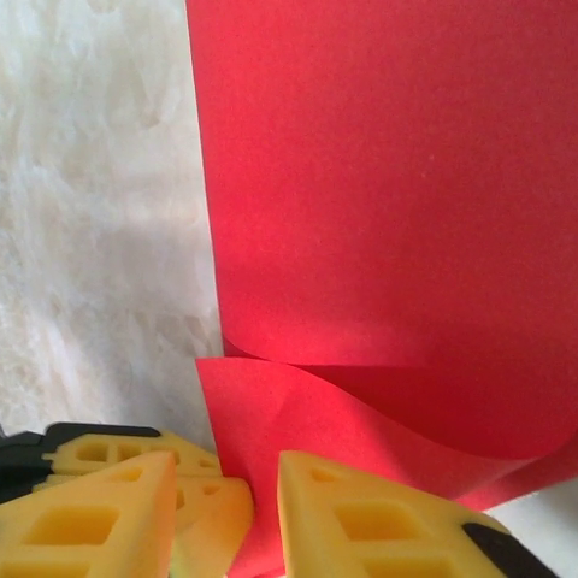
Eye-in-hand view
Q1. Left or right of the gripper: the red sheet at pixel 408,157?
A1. right

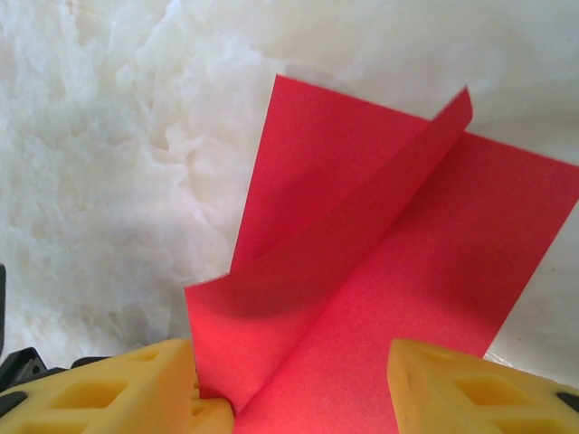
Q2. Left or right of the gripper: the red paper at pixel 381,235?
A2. right

